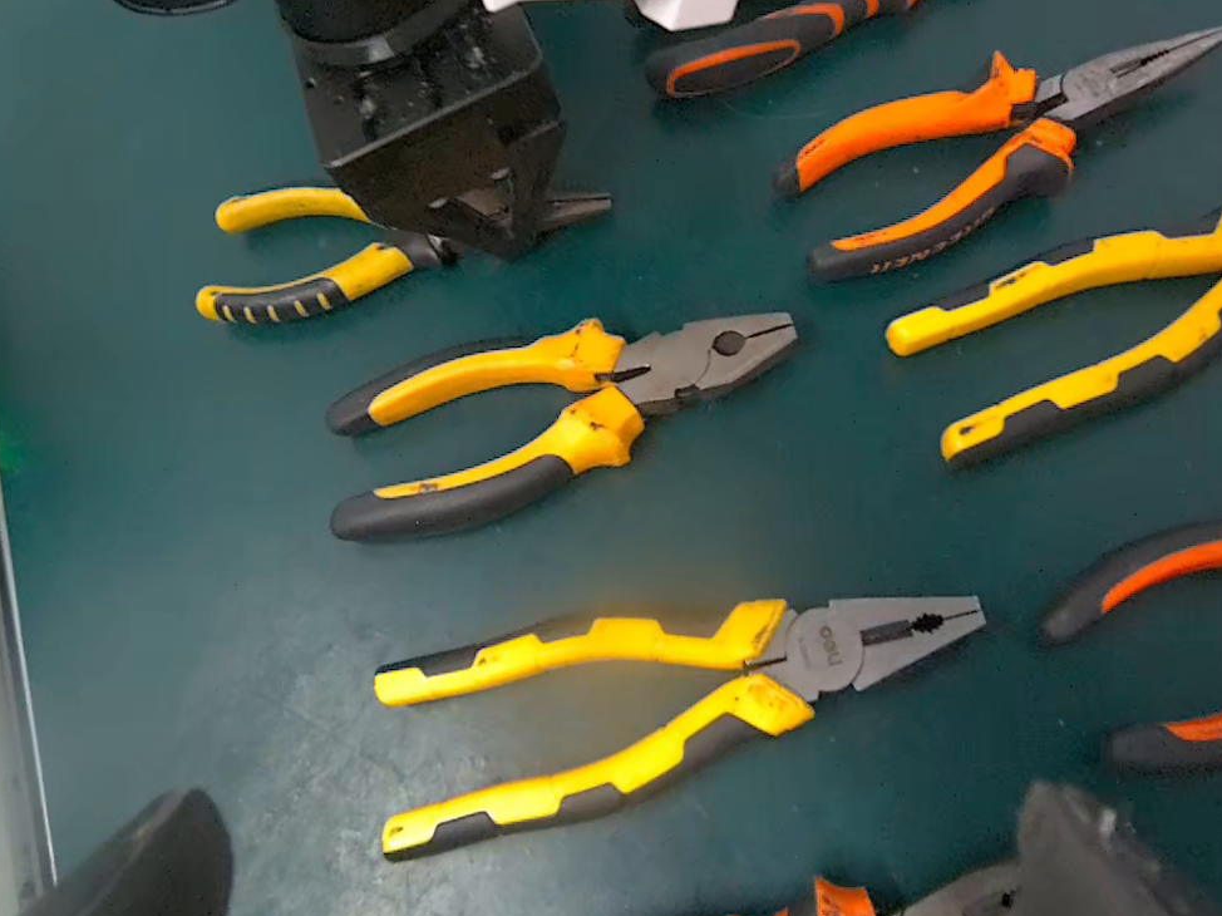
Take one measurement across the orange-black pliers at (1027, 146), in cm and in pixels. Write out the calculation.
True size ≈ 4.8 cm
Edge pixels: (991, 65), (1049, 195)
Size in the image = sqrt((1049 - 991)^2 + (195 - 65)^2) = 142 px
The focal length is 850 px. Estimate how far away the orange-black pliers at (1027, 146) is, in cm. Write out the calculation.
Depth = focal length * true size / size in the image = 850 * 4.8 / 142 = 28.7 cm
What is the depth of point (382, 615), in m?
0.281
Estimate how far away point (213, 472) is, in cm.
31.6
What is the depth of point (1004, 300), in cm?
27.9
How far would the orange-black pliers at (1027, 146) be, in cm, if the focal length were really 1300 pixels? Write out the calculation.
Depth = focal length * true size / size in the image = 1300 * 4.8 / 142 = 43.9 cm
